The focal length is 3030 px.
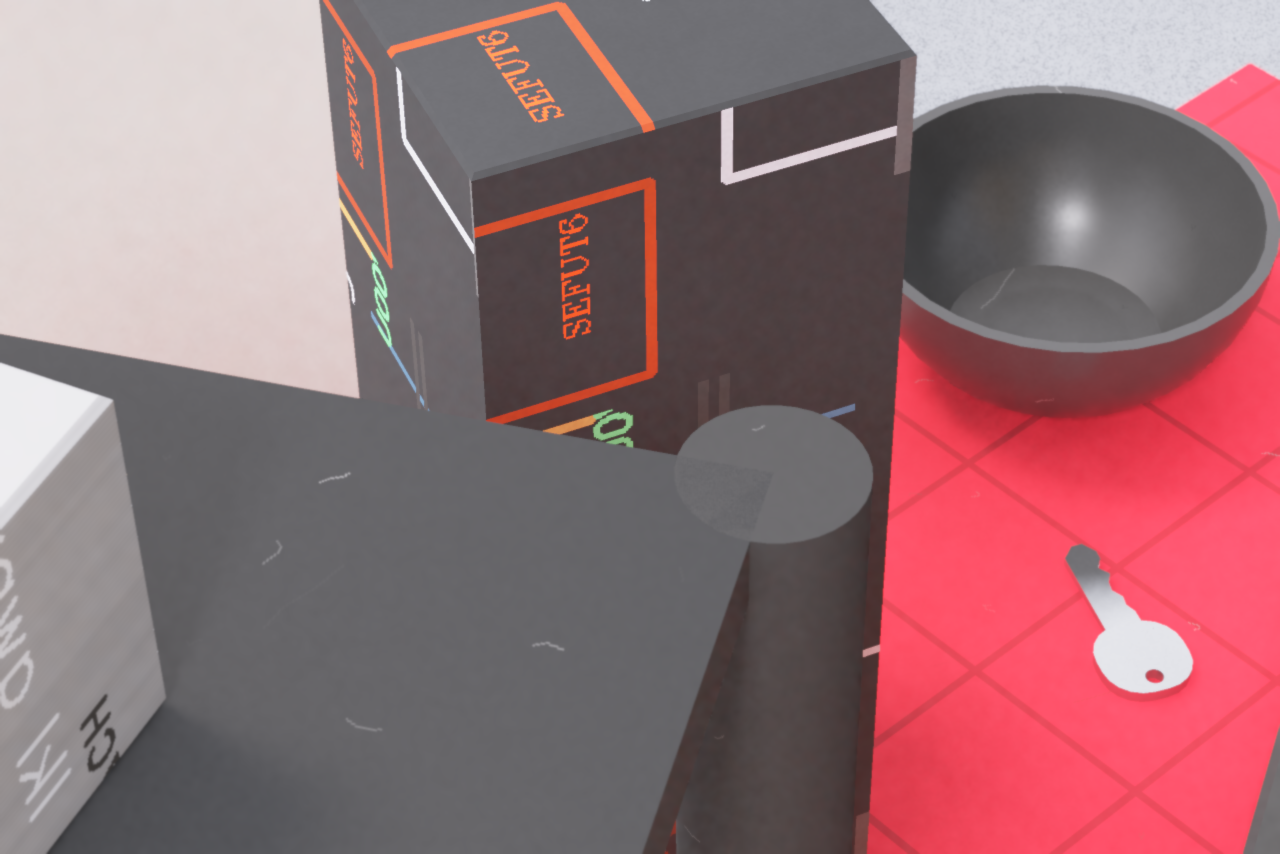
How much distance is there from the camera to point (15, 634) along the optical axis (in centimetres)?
23.7

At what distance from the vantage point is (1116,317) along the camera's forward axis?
0.704 meters

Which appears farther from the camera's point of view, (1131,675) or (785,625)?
(1131,675)

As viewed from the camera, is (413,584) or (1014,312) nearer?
(413,584)

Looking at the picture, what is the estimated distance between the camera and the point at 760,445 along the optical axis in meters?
0.289

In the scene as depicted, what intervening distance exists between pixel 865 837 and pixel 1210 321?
5.71 inches

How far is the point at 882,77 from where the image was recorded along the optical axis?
45.3 cm

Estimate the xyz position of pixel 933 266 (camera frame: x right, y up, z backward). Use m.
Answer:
(0.069, 0.038, -0.708)

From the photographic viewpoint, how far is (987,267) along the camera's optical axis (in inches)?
28.15

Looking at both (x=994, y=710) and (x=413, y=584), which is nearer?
(x=413, y=584)

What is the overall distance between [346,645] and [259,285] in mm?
631

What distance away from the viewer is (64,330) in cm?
84.8

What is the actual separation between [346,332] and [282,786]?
0.678 metres

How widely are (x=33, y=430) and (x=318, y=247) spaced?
2.195 feet

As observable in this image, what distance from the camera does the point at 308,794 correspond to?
10.17 inches

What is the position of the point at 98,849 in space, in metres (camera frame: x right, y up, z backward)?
(-0.045, -0.035, -0.254)

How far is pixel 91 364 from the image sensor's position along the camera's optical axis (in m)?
0.299
